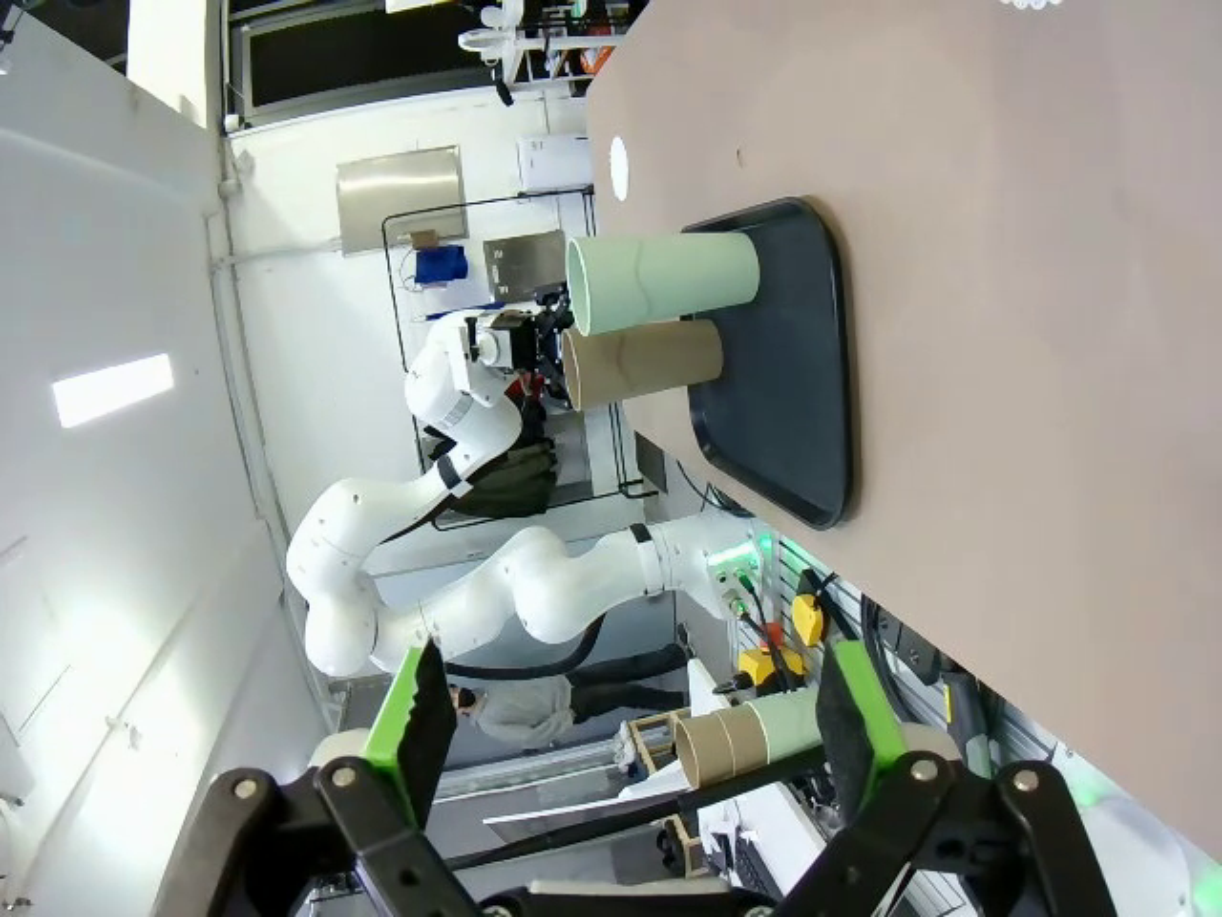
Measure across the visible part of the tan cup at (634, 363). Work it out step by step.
Actual span ≈ 16.4 cm
Edge pixels: (567, 369), (723, 357)
Span in the image = √((723 − 567)² + (369 − 357)²) = 156 px
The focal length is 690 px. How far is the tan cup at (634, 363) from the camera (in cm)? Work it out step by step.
Depth = focal length × actual span / span in the image = 690 × 16.4 / 156 = 72.5 cm
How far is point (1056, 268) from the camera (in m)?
0.269
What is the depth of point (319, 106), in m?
3.583
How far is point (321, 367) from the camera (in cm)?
402.3
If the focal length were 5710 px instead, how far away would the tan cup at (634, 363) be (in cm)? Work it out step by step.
Depth = focal length × actual span / span in the image = 5710 × 16.4 / 156 = 600.3 cm
